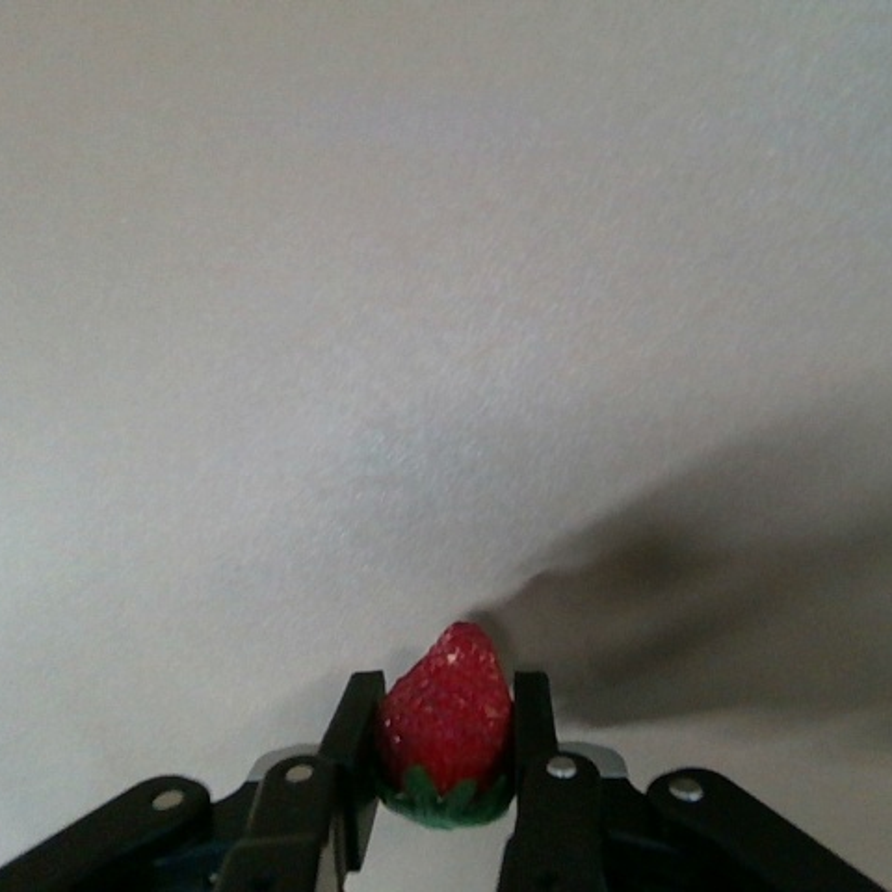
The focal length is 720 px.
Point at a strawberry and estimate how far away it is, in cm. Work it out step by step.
Position in the image: (445, 716)
Opposite edges: (445, 630), (445, 826)
Size in the image = 826 - 630 = 196 px
Physical size ≈ 3.6 cm
Depth = focal length · physical size / size in the image = 720 · 3.6 / 196 = 13.2 cm
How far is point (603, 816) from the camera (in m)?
0.108
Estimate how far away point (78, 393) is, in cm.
19.6
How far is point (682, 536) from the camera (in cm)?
13.8
